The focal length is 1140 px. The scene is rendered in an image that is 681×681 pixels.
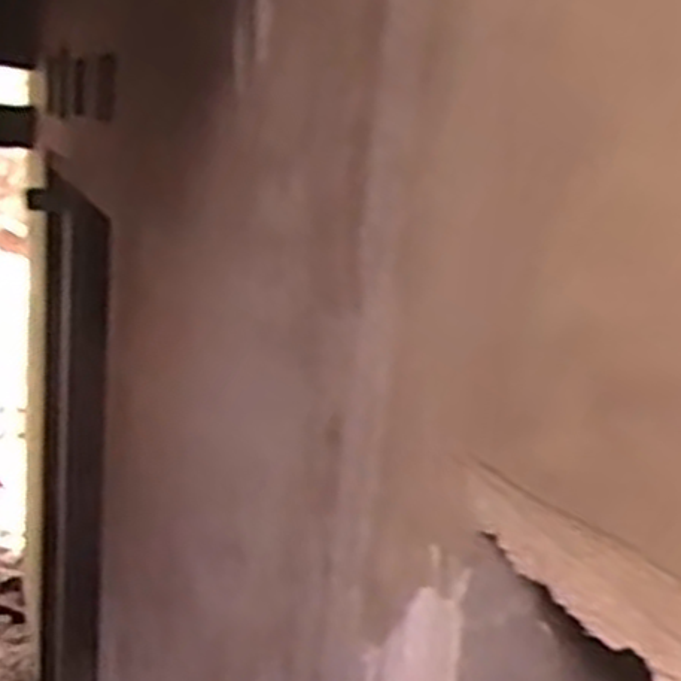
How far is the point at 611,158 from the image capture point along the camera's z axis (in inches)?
20.64

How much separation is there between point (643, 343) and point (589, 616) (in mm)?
123

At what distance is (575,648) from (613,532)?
0.185 m

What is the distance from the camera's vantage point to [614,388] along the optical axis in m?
0.516

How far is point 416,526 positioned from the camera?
0.705 m

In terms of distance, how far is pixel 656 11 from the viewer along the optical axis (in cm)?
49.5

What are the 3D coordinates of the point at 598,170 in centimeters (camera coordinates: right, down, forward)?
(11.3, -7.3, 53.3)

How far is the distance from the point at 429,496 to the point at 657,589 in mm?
245

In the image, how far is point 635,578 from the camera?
48.2 cm

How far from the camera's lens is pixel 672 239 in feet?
1.596

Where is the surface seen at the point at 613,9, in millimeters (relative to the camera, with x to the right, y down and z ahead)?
(115, -139, 524)

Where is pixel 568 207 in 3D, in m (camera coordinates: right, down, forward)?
(0.104, -0.059, 0.552)

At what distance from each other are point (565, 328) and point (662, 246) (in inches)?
2.82

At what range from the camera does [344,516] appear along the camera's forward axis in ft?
2.745

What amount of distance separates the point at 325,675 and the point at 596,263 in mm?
457

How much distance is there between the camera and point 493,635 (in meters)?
0.639

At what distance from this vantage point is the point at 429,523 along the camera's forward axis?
68.6 centimetres
